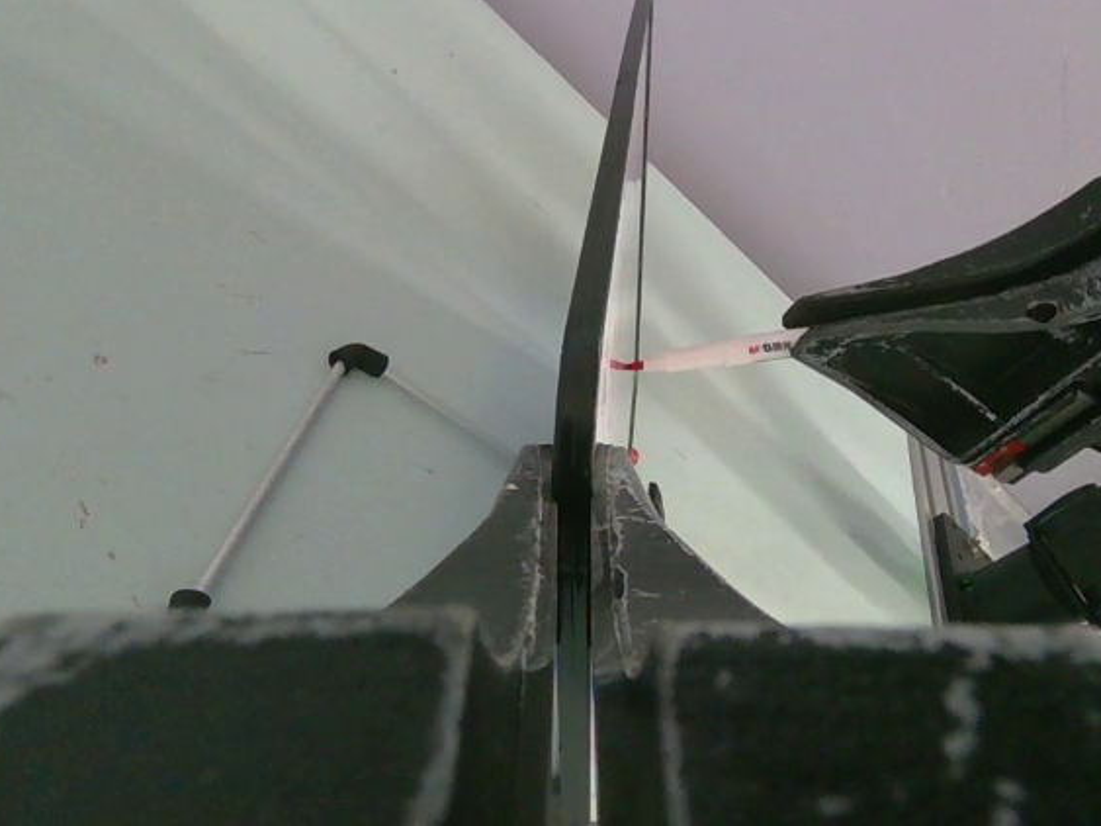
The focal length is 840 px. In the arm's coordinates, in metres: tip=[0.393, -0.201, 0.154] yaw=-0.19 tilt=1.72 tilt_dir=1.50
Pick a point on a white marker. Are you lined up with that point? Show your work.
White marker: at (759, 347)
Going straight down, the gripper lands at: (234, 778)
Error right in the image ≈ 0.099 m
Error up in the image ≈ 0.136 m
Image right, in the arm's axes = (cos(yaw), sin(yaw)) = (cos(-0.19), sin(-0.19)) = (0.982, -0.189)
Image up, in the arm's axes = (-sin(yaw), cos(yaw)) = (0.189, 0.982)
Move = error right × image right + error up × image up = 0.099 × (0.982, -0.189) + 0.136 × (0.189, 0.982) = (0.123, 0.115) m
Target = tip + move = (0.393, -0.201) + (0.123, 0.115) = (0.516, -0.086) m
Length of the move = √(0.123² + 0.115²) = 0.168 m
Lined up (within 0.02 m)? 0.168 ≥ 0.02, so no
